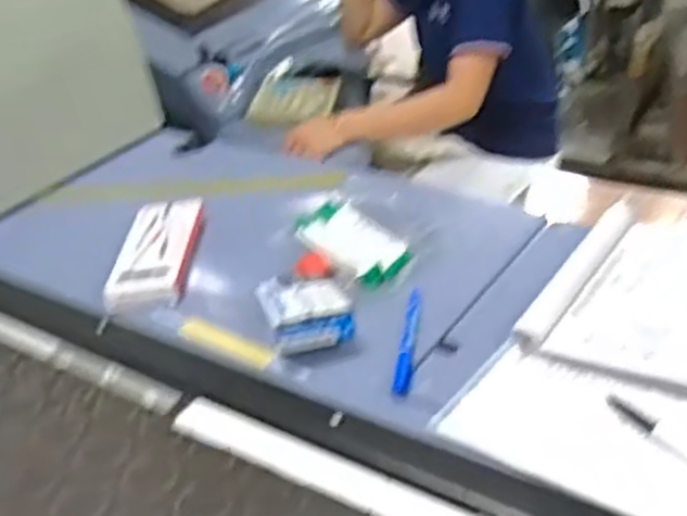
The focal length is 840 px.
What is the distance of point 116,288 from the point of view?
2.683ft

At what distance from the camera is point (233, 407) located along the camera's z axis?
26.84 inches

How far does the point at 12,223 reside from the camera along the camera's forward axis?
1.018 meters

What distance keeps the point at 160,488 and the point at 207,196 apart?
42.0cm

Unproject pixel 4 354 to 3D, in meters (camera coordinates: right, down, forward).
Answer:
(-0.315, 0.090, 0.792)

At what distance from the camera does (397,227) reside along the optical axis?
89.3cm

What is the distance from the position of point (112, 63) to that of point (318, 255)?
0.450 meters

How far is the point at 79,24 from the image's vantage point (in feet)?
3.547

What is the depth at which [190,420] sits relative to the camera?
674 mm

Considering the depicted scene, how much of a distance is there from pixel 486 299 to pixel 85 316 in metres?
0.392

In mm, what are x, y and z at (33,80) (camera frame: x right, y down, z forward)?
(-384, -219, 1047)

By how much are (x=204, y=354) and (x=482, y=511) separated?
30.0cm

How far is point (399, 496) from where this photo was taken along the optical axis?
1.899 ft

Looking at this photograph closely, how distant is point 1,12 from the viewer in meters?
1.009

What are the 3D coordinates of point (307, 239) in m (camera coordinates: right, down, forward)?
(-0.038, -0.020, 0.909)

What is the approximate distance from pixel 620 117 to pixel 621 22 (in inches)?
17.32

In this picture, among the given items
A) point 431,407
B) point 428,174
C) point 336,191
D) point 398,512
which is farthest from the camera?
point 428,174

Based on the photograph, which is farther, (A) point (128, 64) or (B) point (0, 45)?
(A) point (128, 64)

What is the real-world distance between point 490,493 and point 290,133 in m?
1.043

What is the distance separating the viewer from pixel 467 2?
1.649 meters

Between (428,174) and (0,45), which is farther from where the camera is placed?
(428,174)

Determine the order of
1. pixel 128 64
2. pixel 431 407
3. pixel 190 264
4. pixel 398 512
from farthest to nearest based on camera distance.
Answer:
pixel 128 64, pixel 190 264, pixel 431 407, pixel 398 512

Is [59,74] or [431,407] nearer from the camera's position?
[431,407]
